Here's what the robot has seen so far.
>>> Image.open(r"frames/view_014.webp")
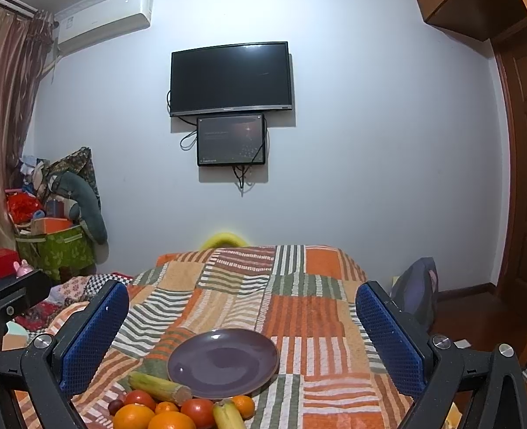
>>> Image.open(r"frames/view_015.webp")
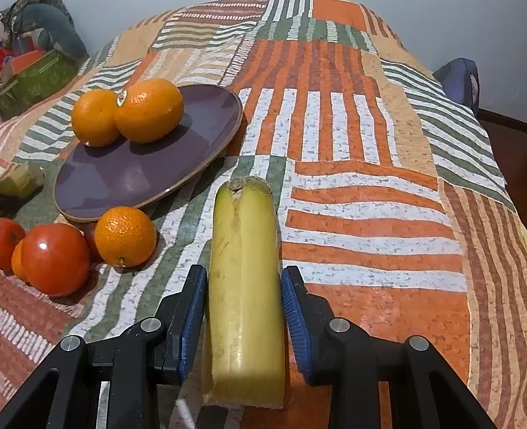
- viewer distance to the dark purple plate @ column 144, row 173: 0.21 metres.
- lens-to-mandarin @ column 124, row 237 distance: 0.13 metres.
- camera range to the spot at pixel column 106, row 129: 0.23 metres.
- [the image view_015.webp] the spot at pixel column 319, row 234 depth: 0.15 metres.
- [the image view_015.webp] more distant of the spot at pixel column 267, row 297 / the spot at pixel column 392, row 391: The spot at pixel column 267, row 297.
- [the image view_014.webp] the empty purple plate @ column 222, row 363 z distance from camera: 0.42 metres.
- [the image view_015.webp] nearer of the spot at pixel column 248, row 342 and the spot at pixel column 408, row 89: The spot at pixel column 248, row 342.
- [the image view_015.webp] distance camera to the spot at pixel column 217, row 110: 0.23 metres.
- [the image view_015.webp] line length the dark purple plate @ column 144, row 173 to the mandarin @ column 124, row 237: 0.09 metres.
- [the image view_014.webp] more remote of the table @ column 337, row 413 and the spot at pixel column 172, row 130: The spot at pixel column 172, row 130.
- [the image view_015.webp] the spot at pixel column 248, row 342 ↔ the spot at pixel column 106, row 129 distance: 0.24 metres.
